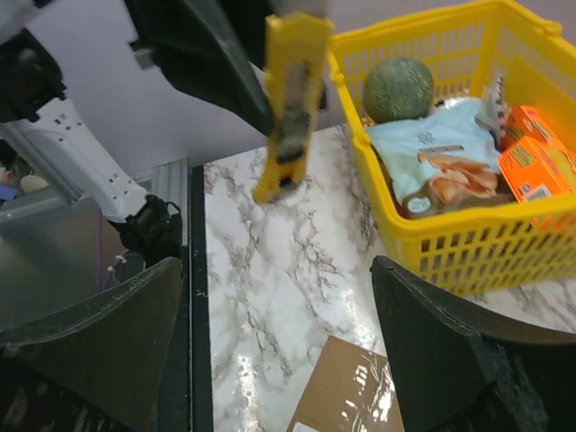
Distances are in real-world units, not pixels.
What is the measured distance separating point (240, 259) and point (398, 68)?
422mm

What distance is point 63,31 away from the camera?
0.63 metres

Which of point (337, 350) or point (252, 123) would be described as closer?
point (252, 123)

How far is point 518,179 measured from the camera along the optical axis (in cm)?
40.4

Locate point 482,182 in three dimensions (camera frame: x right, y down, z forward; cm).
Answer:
(23.8, -4.4, 43.4)

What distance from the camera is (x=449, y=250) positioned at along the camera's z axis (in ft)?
1.28

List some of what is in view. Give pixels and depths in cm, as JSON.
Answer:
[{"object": "knife", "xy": [290, 100], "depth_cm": 14.1}]

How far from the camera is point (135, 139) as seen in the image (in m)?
0.82

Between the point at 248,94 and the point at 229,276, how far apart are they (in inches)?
20.50

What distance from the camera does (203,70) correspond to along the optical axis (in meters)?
0.17

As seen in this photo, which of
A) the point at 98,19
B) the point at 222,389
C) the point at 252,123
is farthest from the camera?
the point at 98,19

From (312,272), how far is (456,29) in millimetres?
496

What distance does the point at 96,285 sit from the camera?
2.221 feet

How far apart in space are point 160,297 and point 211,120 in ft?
2.50

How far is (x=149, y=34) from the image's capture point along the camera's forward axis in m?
0.17

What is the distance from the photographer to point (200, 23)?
14.3cm

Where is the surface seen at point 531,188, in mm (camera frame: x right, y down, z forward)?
(267, -33, 388)

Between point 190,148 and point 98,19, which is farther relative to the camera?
point 190,148
